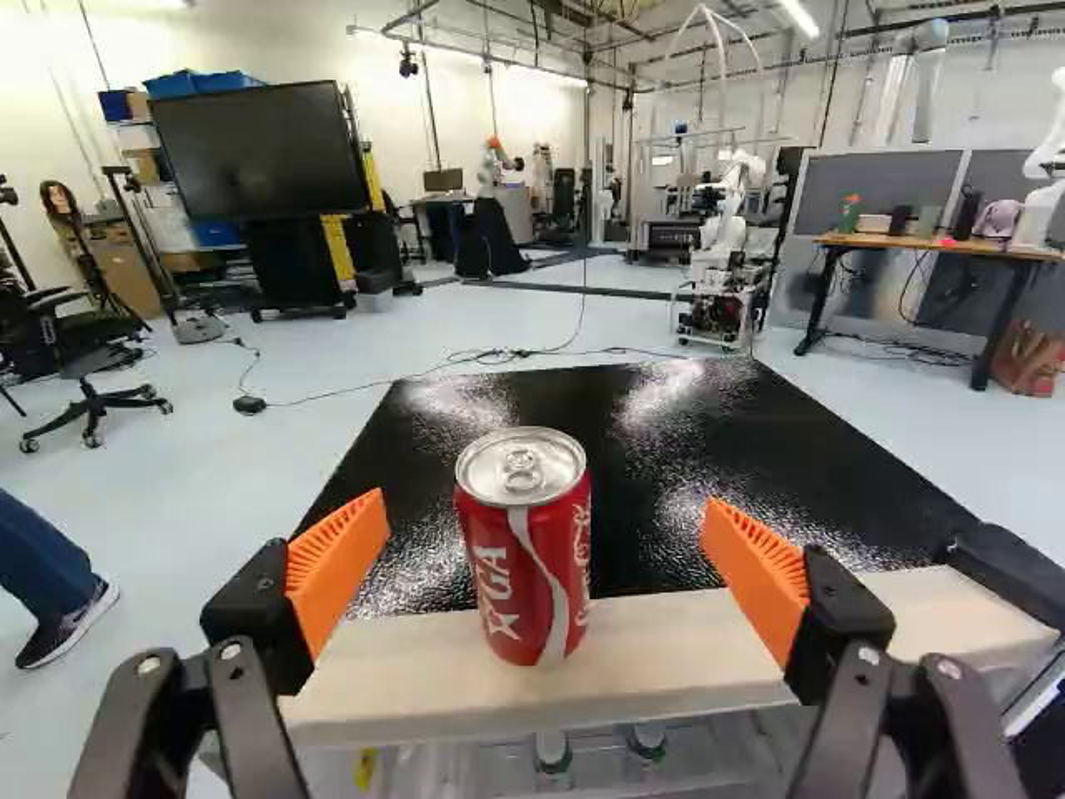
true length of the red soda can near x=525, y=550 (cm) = 11.4
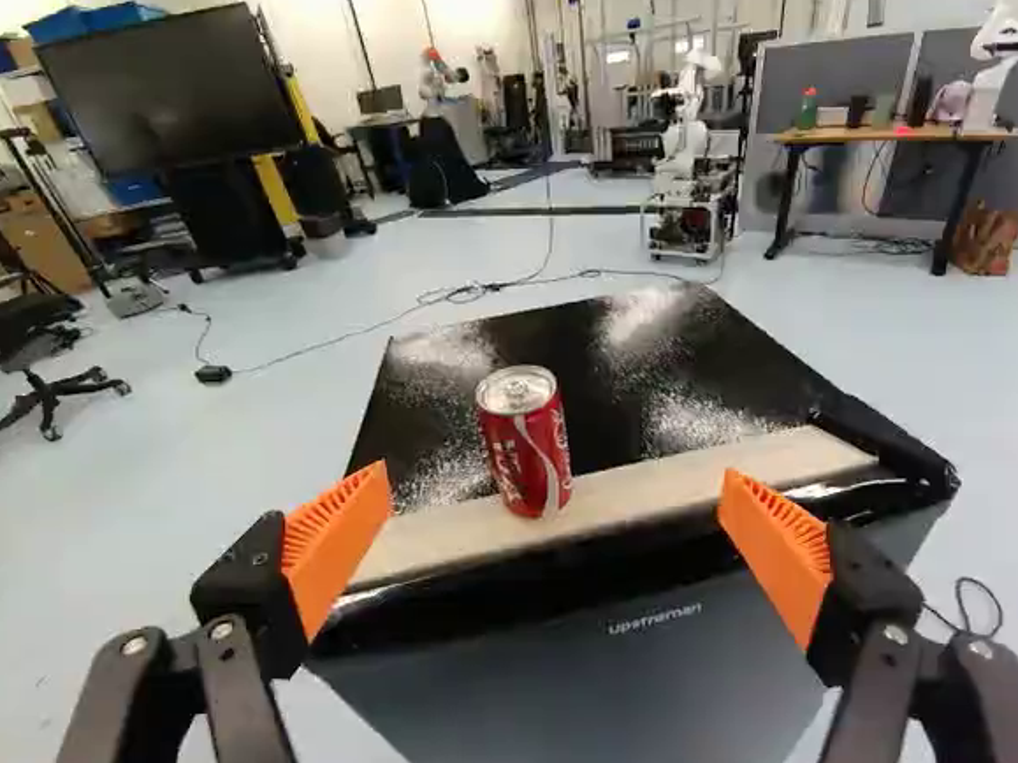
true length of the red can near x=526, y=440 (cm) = 11.4
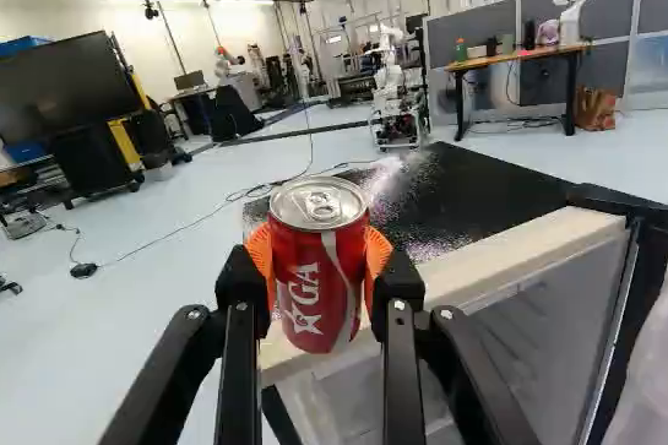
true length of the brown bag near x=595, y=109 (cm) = 35.7
